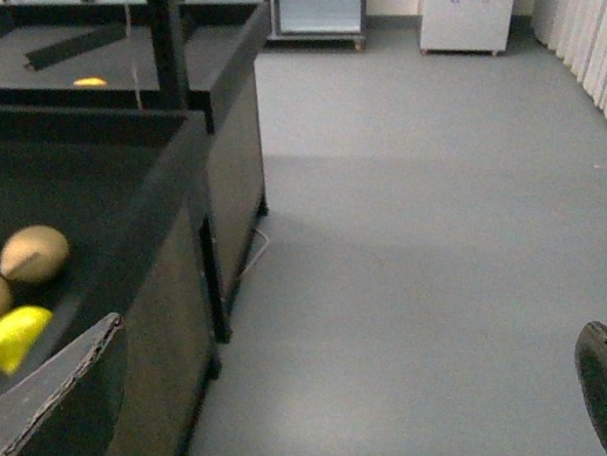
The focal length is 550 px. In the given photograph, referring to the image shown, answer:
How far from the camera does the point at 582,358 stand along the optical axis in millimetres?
99

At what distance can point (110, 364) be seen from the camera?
3.61 inches

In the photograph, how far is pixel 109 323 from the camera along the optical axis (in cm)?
9.5

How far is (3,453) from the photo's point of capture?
67mm

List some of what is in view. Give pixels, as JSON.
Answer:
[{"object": "dark bin", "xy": [163, 248]}]
